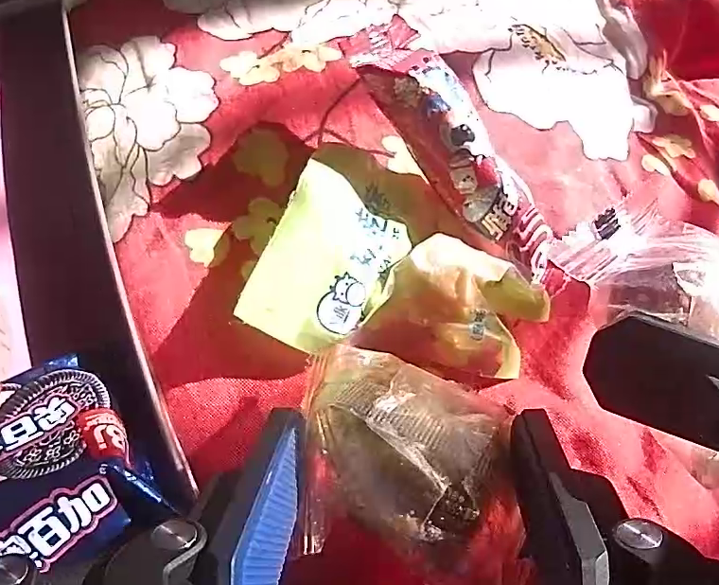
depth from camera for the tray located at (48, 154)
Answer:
20.2cm.
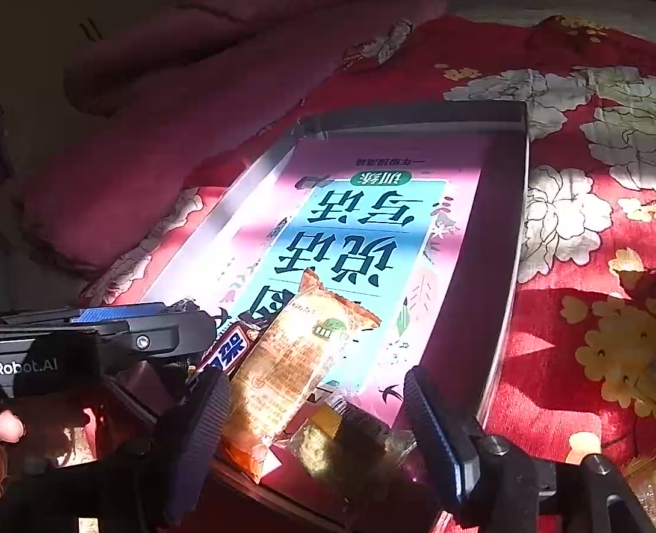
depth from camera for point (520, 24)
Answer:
51.3cm.
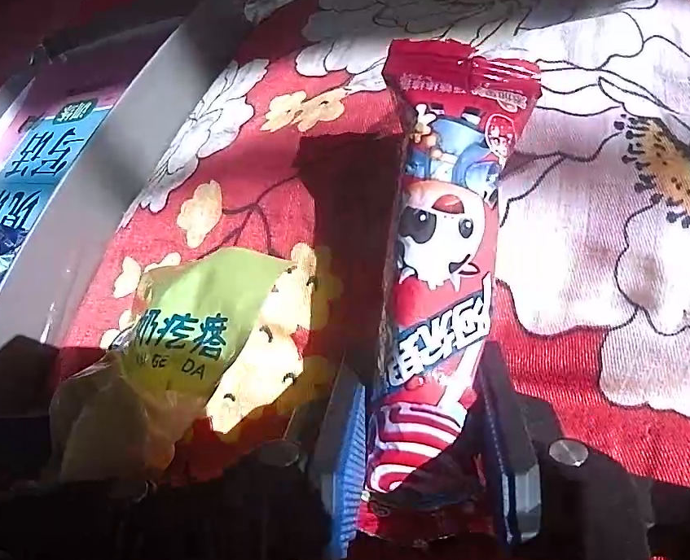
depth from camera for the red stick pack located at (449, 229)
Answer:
9.9cm.
